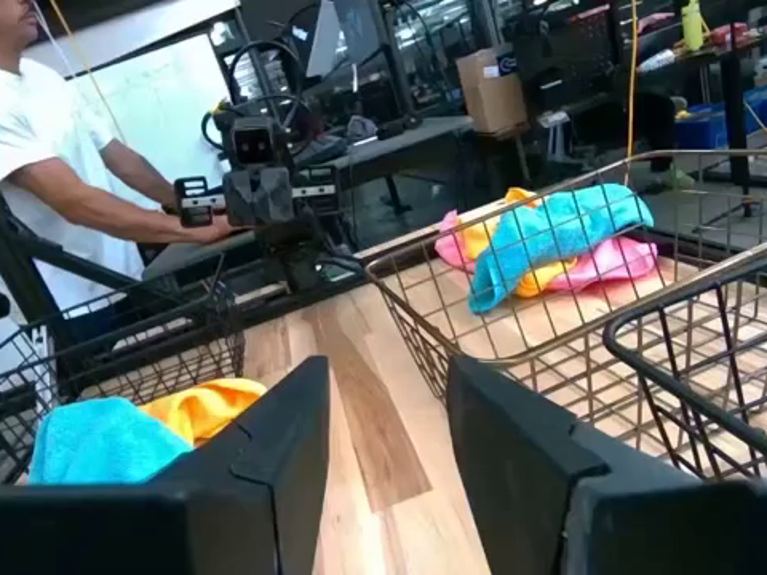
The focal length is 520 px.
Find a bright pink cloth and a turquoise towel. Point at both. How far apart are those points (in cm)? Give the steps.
Bright pink cloth: at (622, 256), depth ≈ 54.3 cm
Turquoise towel: at (548, 224), depth ≈ 50.4 cm
Offset across the image ≈ 9.7 cm
Depth offset = 54.3 - 50.4 = 3.9 cm
Straight-line distance = sqrt(offset across the image^2 + depth offset^2) = sqrt(9.7^2 + 3.9^2) = 10.5 cm
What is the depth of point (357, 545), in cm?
32.1
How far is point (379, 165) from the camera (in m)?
1.124
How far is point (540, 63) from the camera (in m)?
2.369
